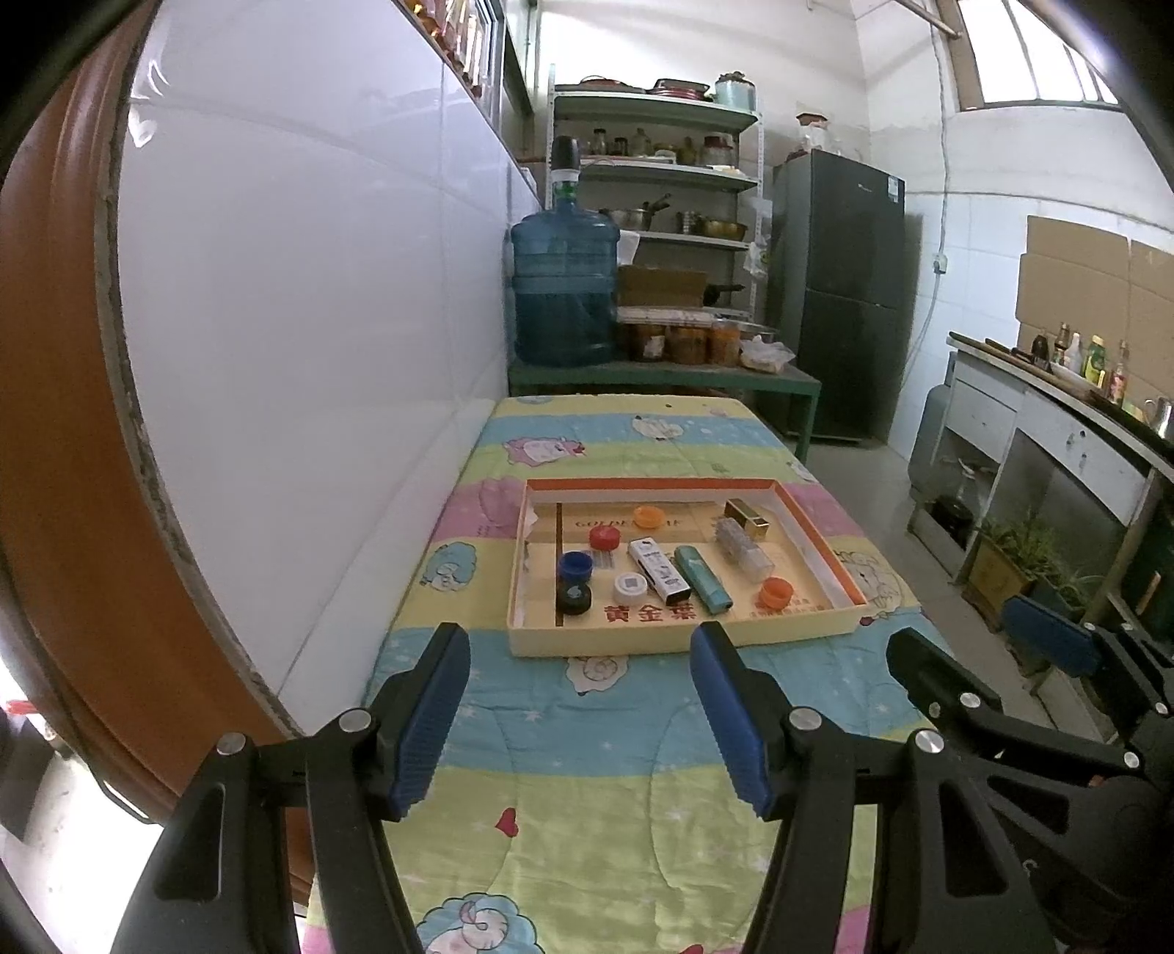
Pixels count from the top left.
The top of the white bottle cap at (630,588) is 0.6 inches above the table.
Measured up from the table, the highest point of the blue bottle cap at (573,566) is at 0.7 inches.
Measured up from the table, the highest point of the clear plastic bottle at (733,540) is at 0.9 inches.
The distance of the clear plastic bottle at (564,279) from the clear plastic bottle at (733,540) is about 32.1 inches.
